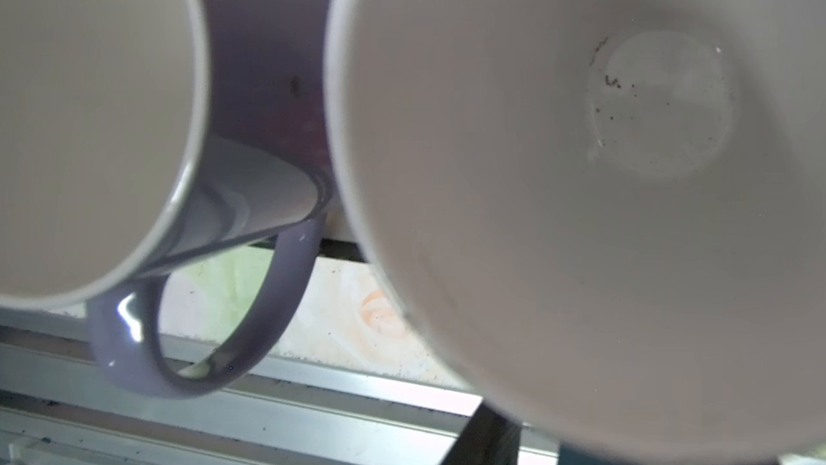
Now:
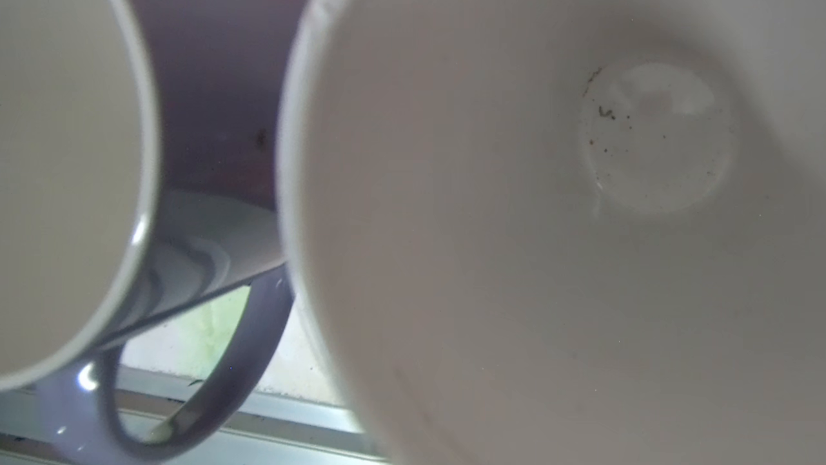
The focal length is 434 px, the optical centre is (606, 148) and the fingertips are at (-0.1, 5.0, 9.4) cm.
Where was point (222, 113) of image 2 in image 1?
[256, 63]
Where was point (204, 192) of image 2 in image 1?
[234, 140]
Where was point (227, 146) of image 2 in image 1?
[259, 95]
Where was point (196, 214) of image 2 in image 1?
[224, 161]
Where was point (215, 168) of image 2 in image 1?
[245, 119]
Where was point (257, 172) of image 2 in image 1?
[284, 124]
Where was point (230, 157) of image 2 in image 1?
[260, 109]
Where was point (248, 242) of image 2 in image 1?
[268, 194]
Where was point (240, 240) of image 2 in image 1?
[261, 191]
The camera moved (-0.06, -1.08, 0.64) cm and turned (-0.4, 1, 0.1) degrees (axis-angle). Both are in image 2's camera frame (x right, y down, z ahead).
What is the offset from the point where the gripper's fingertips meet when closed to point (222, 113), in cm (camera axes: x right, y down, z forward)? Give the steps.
Same point in image 1: (256, 63)
Lens distortion: small, but non-square pixels can throw off triangulation
Estimated depth ~ 7.6 cm
Right of the camera = (x - centre x) * depth / focal length = (222 - 606) * 7.6 / 434 = -6.7 cm
Down from the camera = (y - centre y) * depth / focal length = (113 - 148) * 7.6 / 434 = -0.6 cm
From the fingertips = (right, down, depth) - fingertips = (-6.7, -0.6, 7.6) - (-0.1, 5.0, 9.4) = (-6.6, -5.6, -1.8) cm
Between the fingers? no
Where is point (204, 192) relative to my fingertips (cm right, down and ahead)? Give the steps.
Same point in image 1: (234, 140)
Lens distortion: small, but non-square pixels can throw off triangulation
Estimated depth ~ 7.5 cm
Right of the camera = (x - centre x) * depth / focal length = (204 - 606) * 7.5 / 434 = -6.9 cm
Down from the camera = (y - centre y) * depth / focal length = (192 - 148) * 7.5 / 434 = 0.8 cm
From the fingertips = (right, down, depth) - fingertips = (-6.9, 0.8, 7.5) - (-0.1, 5.0, 9.4) = (-6.8, -4.2, -1.9) cm
Between the fingers? no
